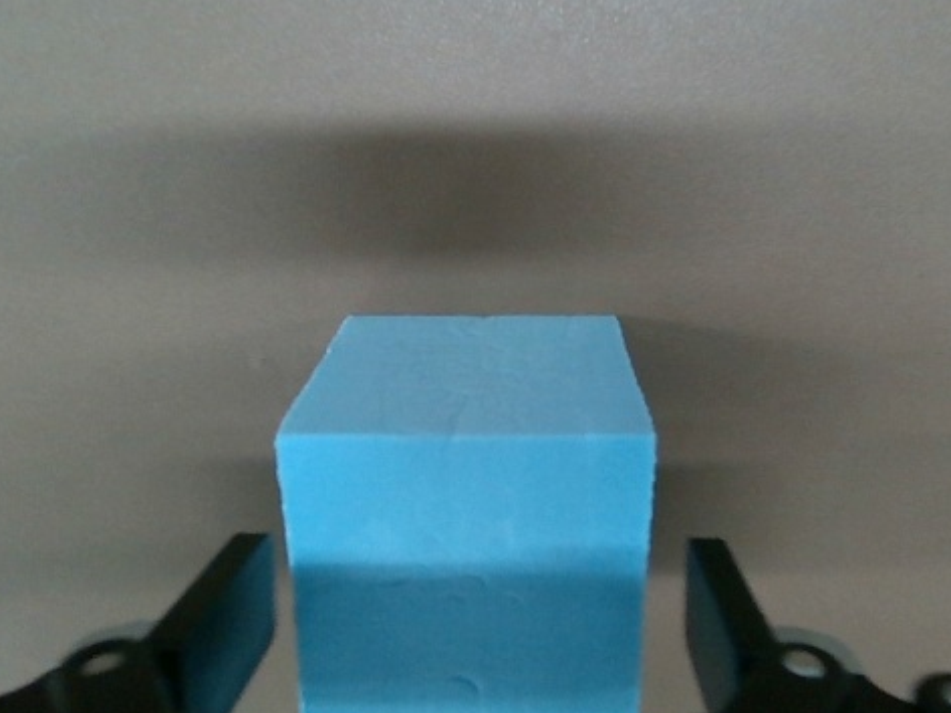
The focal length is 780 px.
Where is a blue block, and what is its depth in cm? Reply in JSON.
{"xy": [468, 456], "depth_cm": 12.2}
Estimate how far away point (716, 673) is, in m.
0.124
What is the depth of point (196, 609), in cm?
12.2
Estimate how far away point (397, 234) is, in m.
0.167
